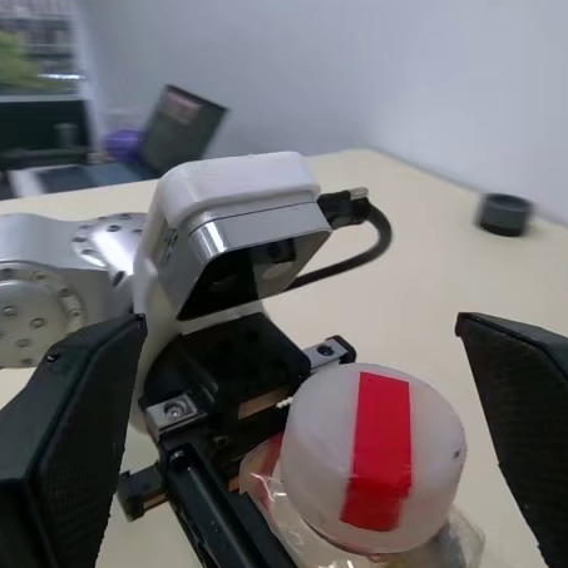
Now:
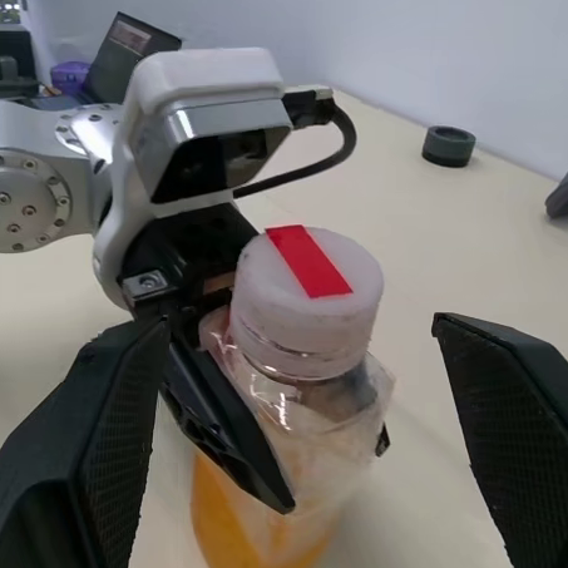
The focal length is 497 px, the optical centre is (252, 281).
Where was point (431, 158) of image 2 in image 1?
[486, 226]
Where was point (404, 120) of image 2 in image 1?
[452, 185]
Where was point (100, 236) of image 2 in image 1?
hidden
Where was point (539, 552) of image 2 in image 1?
on the gripper
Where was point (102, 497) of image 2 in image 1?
on the gripper
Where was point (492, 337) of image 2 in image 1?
on the gripper
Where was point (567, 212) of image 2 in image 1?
out of view
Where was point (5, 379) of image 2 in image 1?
hidden
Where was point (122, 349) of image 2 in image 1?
on the gripper
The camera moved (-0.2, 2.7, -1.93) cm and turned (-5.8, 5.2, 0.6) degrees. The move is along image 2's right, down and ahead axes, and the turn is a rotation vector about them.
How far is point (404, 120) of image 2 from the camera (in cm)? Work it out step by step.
Same point in image 1: (452, 185)
Lens distortion: small
With the camera's turn undone = (452, 185) rotated by (5.8, -5.2, -0.6) degrees = (404, 134)
Parallax in y = 134 − 120 = 14 px
Pixels from centre = 134 − 281 = -147 px
Depth = (focal length × move down − pixels from centre × move ahead) ÷ parallax = (497 × 2.7 − (-147) × (-1.93)) ÷ 14 = (1341.9 − 283.71) ÷ 14 = 1058.19 ÷ 14 = 75.6 cm
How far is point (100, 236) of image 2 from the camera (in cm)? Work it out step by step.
Same point in image 1: hidden, so can't triangulate
Depth ≈ 20.1 cm
